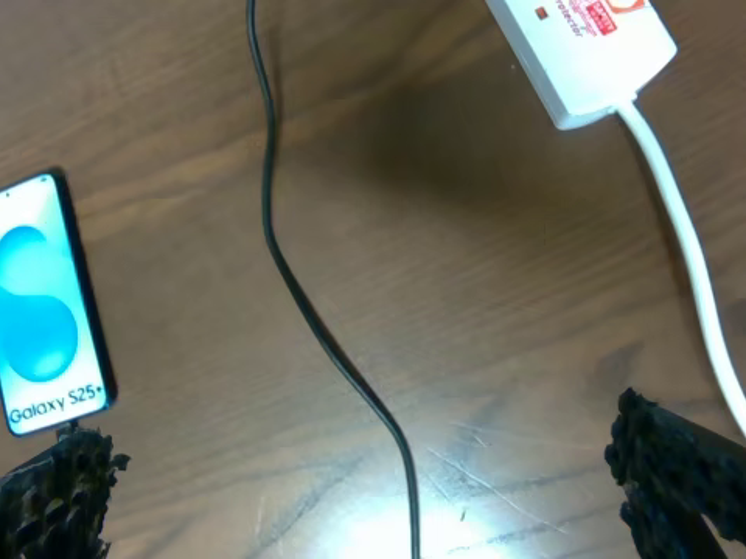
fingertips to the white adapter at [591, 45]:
13 centimeters to the right / 7 centimeters up / 21 centimeters forward
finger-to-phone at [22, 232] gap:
31 centimeters
